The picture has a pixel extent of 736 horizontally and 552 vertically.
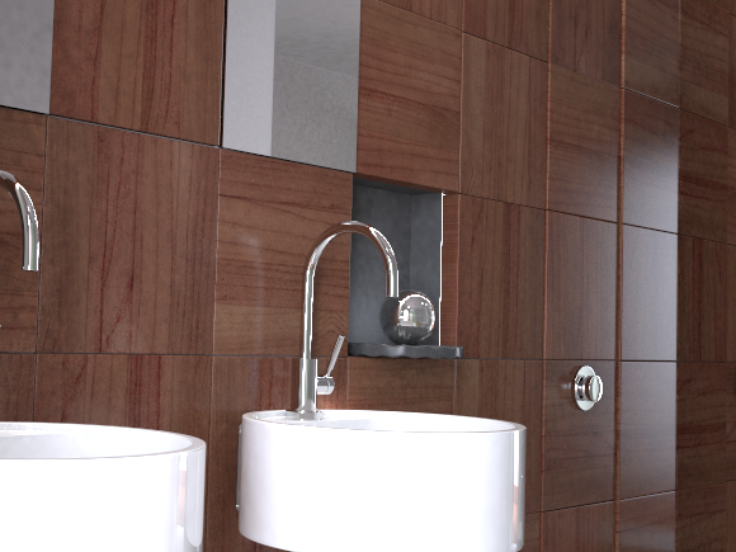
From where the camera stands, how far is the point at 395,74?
2053mm

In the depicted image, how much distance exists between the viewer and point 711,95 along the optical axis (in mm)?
2874

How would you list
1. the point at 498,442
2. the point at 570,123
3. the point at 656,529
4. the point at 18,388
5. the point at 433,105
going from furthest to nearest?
the point at 656,529 > the point at 570,123 > the point at 433,105 > the point at 498,442 > the point at 18,388

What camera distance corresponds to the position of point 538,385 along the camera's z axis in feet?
7.90

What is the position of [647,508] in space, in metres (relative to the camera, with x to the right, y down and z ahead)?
(0.66, 0.55, 2.75)

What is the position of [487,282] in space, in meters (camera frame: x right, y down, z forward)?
(0.24, 0.01, 2.27)

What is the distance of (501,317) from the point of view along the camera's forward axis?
2.31m

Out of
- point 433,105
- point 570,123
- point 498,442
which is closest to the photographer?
point 498,442

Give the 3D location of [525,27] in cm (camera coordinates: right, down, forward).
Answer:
(33, -52, 239)

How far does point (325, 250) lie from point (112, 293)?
17.9 inches

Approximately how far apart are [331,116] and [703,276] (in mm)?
1328

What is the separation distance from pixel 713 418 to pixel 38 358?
6.17 feet

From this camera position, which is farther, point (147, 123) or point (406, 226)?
point (406, 226)

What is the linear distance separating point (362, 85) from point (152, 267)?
577 mm

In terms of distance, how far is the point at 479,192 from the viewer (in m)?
2.25

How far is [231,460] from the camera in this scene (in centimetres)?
172

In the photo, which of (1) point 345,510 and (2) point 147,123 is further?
(2) point 147,123

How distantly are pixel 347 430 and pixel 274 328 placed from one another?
1.20ft

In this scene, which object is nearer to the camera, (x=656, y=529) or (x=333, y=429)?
(x=333, y=429)

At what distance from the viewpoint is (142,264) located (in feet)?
5.22

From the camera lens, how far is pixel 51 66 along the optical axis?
147 centimetres

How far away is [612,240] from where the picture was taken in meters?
2.66

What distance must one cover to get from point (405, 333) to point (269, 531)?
1.89 ft
